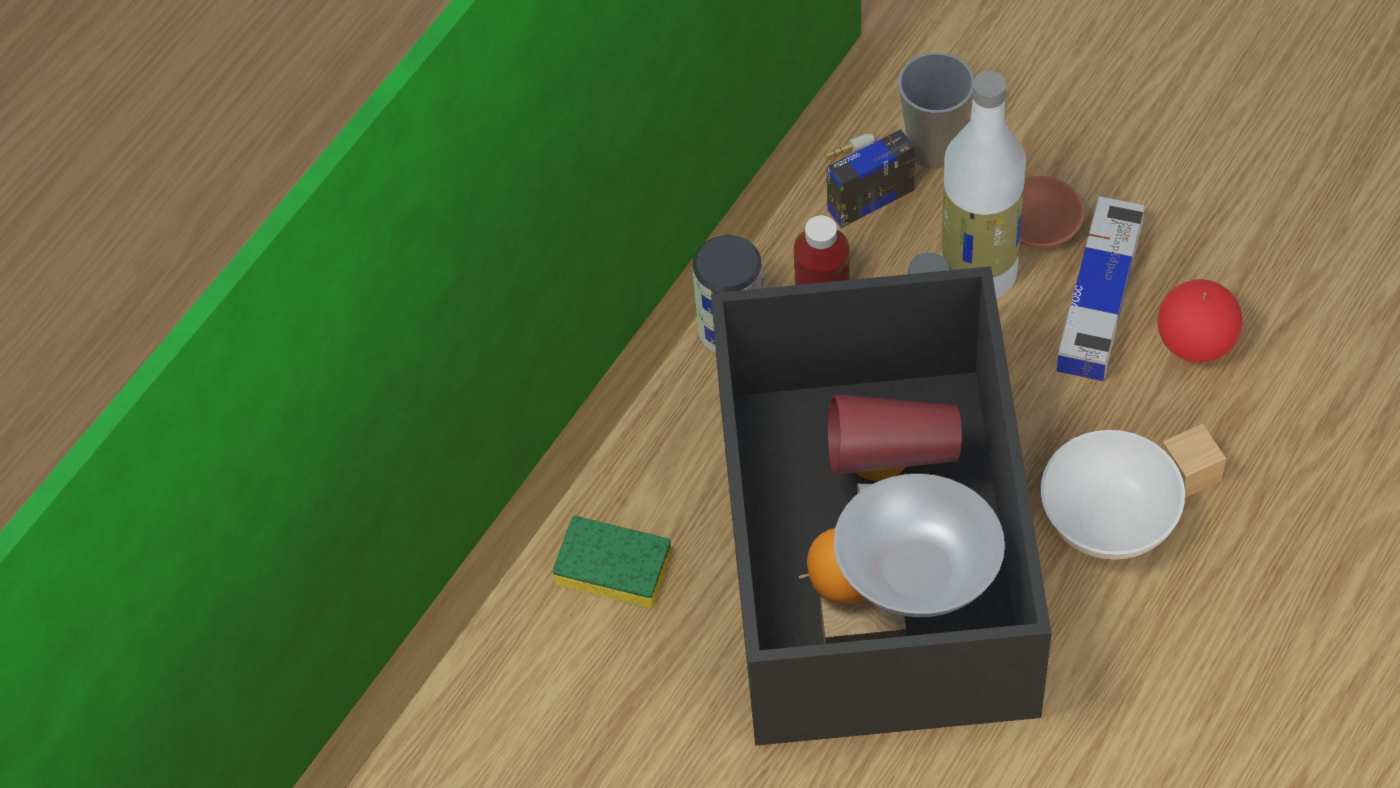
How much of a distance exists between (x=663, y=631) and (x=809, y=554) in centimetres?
17.4

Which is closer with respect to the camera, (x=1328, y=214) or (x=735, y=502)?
(x=735, y=502)

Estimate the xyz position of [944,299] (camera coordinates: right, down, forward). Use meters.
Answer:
(0.228, -0.088, 2.662)

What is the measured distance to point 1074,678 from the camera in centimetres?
260.4

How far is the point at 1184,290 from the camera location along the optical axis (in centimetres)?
273.5

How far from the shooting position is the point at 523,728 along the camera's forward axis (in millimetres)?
2606

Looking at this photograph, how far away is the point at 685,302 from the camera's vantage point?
3604mm

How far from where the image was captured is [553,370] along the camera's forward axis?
3400mm

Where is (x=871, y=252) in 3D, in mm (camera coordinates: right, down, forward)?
(171, -141, 2860)

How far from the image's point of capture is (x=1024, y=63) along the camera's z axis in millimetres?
2974

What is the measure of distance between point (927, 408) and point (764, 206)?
109.0 centimetres

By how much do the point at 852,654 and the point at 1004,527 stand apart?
272mm

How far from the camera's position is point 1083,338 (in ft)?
9.03

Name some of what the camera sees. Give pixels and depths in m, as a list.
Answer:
- bottle (821, 253): 2.750 m

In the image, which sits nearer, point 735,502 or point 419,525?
point 735,502

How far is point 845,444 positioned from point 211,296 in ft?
1.96

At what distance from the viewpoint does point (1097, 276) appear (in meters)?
2.79

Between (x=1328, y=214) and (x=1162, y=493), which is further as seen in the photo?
(x=1328, y=214)
